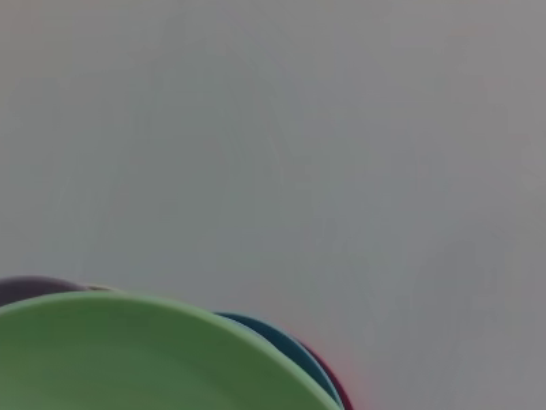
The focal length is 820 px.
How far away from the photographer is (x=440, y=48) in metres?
0.56

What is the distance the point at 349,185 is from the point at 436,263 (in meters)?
0.08

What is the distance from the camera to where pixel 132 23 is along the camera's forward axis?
2.203 feet

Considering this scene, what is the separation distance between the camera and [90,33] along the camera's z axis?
27.00 inches

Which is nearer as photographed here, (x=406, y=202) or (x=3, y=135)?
(x=406, y=202)

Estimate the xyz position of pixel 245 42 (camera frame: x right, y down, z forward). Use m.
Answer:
(-0.021, -0.122, 0.624)

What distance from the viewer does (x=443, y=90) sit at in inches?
21.62

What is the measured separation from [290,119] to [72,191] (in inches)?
7.76

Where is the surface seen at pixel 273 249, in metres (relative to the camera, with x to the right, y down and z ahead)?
(0.000, 0.031, 0.574)

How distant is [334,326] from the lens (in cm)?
54.1

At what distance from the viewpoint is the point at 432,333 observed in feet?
1.68

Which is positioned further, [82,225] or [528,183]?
[82,225]

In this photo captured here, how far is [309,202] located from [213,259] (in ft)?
0.27

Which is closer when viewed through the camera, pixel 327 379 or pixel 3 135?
pixel 327 379

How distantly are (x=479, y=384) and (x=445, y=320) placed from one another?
4.3 centimetres

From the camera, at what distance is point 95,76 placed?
678 mm

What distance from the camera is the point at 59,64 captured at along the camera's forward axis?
694 millimetres

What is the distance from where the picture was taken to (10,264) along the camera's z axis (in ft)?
2.22

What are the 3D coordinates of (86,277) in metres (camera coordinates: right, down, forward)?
(-0.147, 0.057, 0.640)

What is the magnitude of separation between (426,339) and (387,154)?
0.411 feet

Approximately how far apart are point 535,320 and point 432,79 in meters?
0.17
